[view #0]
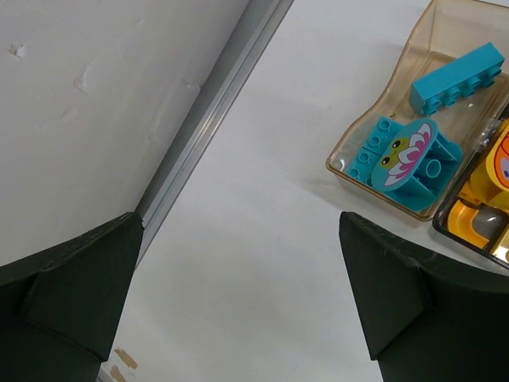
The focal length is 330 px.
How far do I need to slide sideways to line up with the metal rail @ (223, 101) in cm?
Estimate: 3cm to the left.

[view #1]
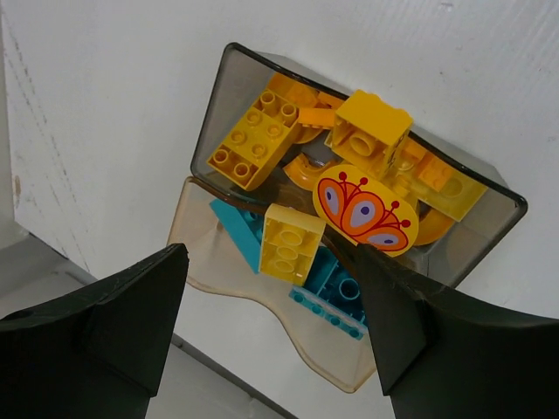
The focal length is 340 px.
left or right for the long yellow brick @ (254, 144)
Left, as far as I can tell.

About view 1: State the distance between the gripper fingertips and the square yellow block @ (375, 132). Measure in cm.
Around 7cm to the square yellow block @ (375, 132).

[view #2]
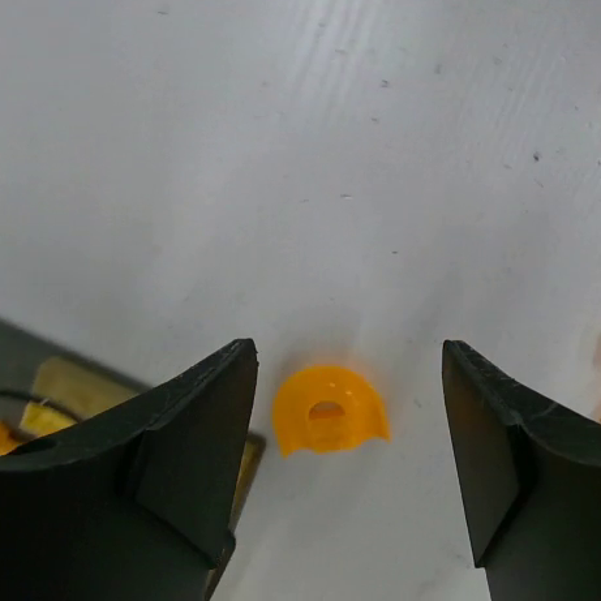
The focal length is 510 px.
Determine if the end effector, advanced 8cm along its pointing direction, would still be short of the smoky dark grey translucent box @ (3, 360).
No.

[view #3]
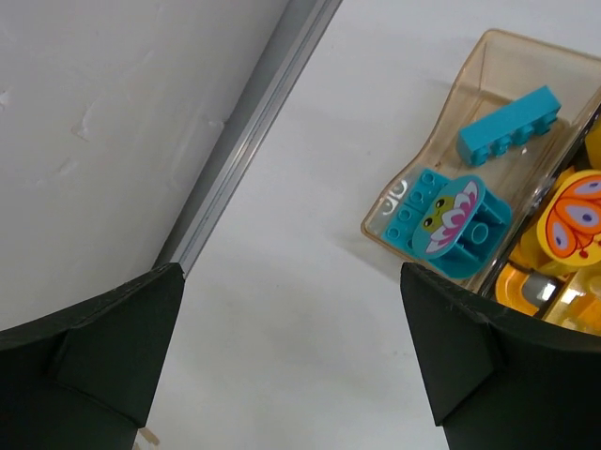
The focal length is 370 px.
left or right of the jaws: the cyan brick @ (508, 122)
Right.

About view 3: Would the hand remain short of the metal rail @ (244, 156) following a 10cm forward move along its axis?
Yes.

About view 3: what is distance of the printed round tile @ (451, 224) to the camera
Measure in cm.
Roughly 23cm.

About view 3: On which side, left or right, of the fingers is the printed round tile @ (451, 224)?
Should be right.

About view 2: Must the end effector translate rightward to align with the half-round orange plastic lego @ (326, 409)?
No.

